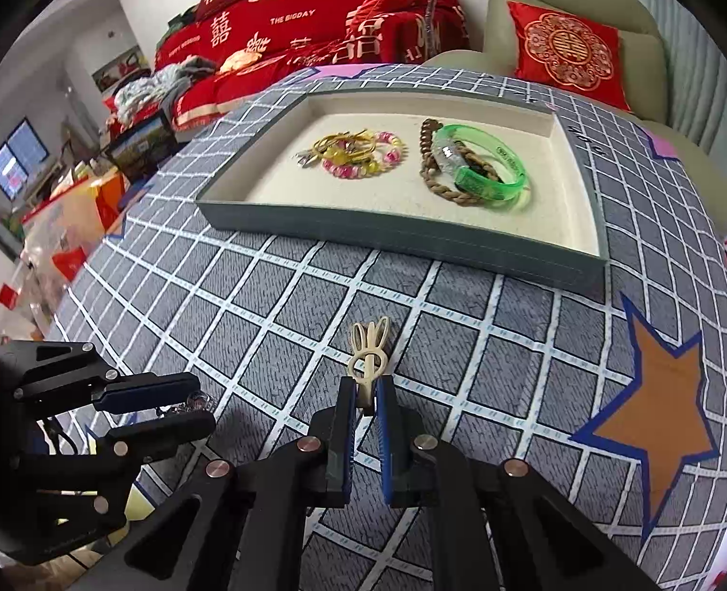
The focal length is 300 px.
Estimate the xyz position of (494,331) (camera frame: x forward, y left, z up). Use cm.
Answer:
(14.5, -7.0, -1.8)

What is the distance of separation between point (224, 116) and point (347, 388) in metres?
0.501

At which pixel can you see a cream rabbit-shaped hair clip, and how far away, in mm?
[369, 352], 142 mm

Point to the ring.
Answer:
(197, 401)

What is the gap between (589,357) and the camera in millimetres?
127

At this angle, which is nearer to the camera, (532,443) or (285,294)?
(532,443)

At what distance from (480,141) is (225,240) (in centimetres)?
22.4

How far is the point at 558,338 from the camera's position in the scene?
136mm

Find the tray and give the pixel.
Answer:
(400, 244)

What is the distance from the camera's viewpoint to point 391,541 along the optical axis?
10.0 cm

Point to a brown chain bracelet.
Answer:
[446, 193]

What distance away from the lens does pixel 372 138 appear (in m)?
0.243

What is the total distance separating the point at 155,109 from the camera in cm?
131.9

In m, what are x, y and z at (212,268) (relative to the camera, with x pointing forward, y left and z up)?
(0.206, 0.116, 0.022)

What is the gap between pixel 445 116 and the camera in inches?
10.66

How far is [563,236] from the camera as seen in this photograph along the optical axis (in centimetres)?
17.0

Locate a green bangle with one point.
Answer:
[487, 164]

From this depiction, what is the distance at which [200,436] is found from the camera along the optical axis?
10.9 centimetres

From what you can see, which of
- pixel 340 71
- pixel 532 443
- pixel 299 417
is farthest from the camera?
pixel 340 71

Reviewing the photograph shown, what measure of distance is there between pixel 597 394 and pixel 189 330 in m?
0.258

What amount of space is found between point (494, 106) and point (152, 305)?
372mm

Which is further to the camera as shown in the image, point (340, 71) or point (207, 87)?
point (207, 87)
